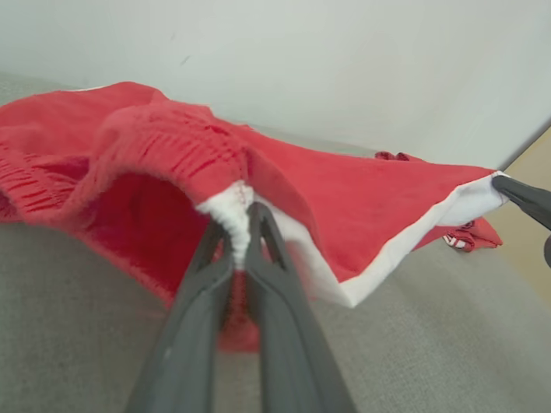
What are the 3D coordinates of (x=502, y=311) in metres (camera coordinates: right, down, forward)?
(0.239, 0.110, 0.435)

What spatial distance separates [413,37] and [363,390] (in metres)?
0.699

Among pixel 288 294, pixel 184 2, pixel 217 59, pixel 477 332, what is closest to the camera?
pixel 288 294

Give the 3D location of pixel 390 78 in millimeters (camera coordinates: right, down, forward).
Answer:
(236, -268, 793)

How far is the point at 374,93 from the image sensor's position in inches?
31.50

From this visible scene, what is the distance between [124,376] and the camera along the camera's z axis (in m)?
0.164

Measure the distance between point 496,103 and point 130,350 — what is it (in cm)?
123.5

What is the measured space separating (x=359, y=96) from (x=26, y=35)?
23.70 inches

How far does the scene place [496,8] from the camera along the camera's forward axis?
80.7 cm

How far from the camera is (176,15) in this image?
0.460 metres

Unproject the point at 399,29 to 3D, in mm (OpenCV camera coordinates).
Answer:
(229, -329, 701)

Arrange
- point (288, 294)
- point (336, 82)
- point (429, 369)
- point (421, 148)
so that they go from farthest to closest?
point (421, 148) > point (336, 82) > point (429, 369) > point (288, 294)

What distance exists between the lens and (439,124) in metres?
1.045

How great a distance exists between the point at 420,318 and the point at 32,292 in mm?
283

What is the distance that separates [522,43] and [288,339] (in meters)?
1.172

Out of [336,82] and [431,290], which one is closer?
[431,290]

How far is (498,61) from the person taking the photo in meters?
0.964

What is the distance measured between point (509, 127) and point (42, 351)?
1.472m

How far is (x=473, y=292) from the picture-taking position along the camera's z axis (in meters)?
0.431

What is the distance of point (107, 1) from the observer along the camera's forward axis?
0.403 metres

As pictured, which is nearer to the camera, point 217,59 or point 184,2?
point 184,2

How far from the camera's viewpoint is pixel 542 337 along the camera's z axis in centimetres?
44.8

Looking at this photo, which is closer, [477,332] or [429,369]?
[429,369]
